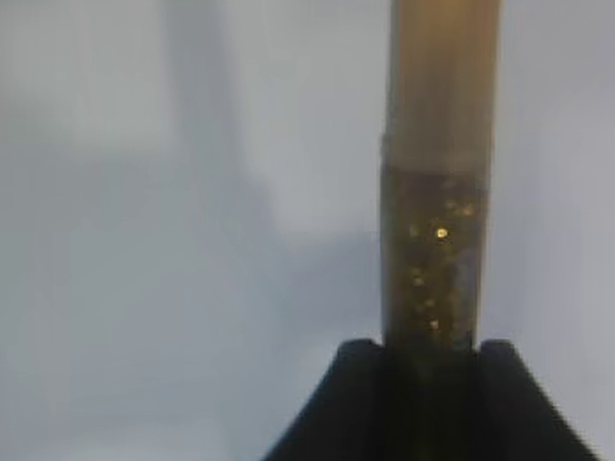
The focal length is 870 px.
closest between the surface at <0, 435> and the surface at <442, 62>:
surface at <442, 62>
the surface at <55, 421> depth value (centimeters):
22.0
the surface at <456, 149> z distance from camera (centimeters):
10.1
the surface at <0, 435> to the surface at <456, 149> straight line (centimeters):
15.9
depth reading for the surface at <48, 195> (centimeters):
22.2
